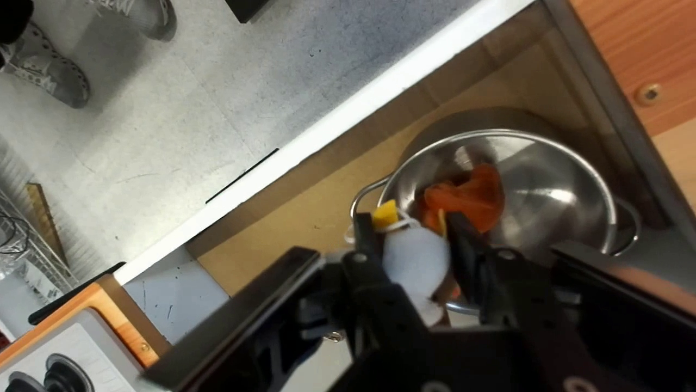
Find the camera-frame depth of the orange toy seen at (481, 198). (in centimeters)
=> 22.4 centimeters
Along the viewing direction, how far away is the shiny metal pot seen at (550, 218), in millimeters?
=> 226 millimeters
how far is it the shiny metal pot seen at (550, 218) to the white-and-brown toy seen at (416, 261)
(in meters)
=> 0.108 meters
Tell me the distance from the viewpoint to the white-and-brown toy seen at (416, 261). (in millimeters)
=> 163 millimeters
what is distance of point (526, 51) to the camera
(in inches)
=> 8.3 inches
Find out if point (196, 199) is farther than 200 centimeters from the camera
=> no
